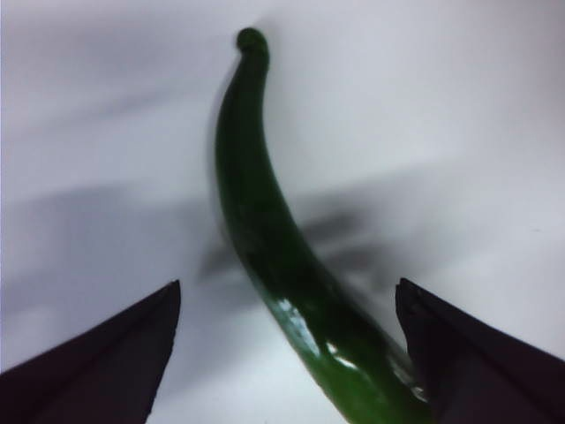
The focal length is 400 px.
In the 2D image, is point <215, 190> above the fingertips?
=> Yes.
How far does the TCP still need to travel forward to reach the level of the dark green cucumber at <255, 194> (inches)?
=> Estimated 0.4in.
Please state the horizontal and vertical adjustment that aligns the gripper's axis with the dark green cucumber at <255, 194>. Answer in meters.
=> You'd move 0.011m left and 0.031m up.
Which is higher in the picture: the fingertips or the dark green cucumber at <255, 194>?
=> In the picture, the dark green cucumber at <255, 194> appears higher than the fingertips.
